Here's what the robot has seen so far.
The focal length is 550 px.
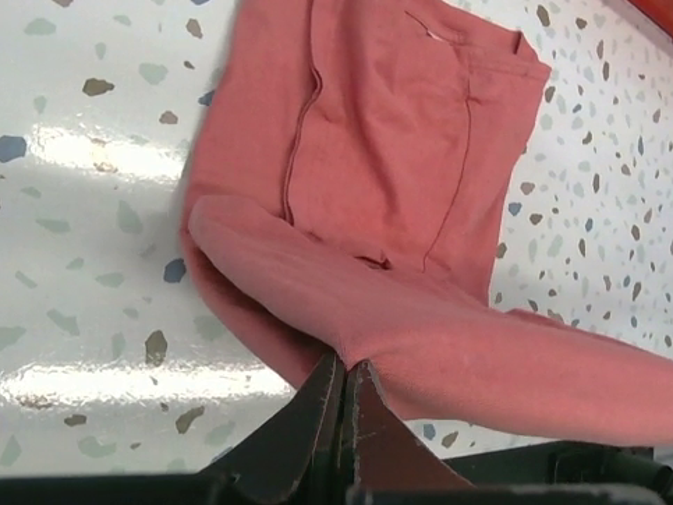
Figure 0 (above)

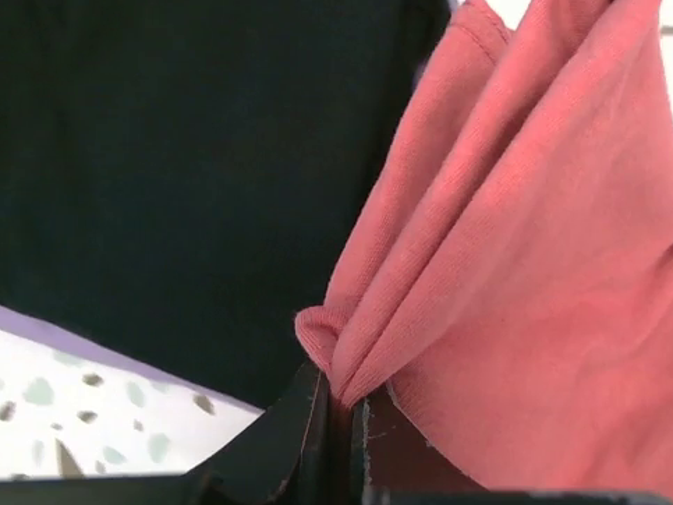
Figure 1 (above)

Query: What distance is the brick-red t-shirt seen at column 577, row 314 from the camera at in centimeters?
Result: 15.8cm
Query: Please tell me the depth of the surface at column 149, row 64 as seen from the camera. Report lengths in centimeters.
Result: 26.0cm
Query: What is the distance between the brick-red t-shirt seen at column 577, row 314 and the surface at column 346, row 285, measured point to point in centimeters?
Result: 7.8cm
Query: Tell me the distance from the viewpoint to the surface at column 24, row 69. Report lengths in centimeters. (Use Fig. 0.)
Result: 27.9cm
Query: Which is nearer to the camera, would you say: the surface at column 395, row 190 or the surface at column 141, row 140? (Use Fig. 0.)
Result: The surface at column 141, row 140
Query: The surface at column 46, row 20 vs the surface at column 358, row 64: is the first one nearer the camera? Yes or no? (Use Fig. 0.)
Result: Yes
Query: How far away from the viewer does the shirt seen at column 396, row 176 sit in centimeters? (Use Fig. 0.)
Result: 38.0cm
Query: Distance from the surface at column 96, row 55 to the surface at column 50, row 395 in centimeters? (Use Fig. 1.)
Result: 18.9cm
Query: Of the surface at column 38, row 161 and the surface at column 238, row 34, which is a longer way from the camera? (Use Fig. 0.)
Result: The surface at column 238, row 34
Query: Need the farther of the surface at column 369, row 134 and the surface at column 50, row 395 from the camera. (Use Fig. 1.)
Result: The surface at column 50, row 395
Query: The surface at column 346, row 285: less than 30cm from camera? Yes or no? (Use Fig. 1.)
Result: Yes
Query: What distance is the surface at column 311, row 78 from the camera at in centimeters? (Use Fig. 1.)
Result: 22.5cm
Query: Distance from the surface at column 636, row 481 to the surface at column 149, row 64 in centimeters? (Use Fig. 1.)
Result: 26.2cm
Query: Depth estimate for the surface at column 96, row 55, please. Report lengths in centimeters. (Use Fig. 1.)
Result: 27.1cm
